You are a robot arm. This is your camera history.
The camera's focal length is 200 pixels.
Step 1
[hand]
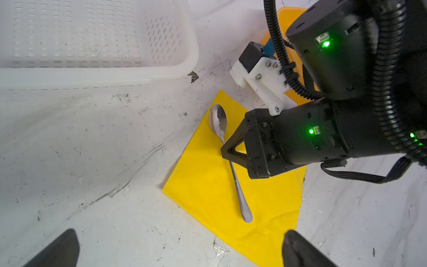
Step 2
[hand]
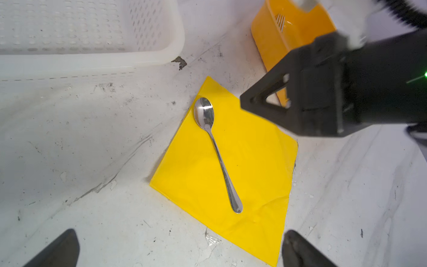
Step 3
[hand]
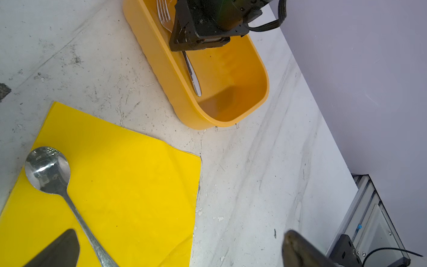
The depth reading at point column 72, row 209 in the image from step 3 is one hundred ninety-one millimetres.
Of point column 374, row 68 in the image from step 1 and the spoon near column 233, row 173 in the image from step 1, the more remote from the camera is the spoon near column 233, row 173 in the image from step 1.
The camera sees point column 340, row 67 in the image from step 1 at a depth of one hundred fifty-two millimetres.
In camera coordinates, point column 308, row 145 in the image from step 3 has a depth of four hundred eighty-five millimetres.
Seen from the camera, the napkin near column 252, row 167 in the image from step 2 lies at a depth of three hundred thirty-three millimetres.
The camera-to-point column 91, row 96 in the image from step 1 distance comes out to two hundred sixty-three millimetres.
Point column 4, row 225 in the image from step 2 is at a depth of one hundred seventy-eight millimetres.
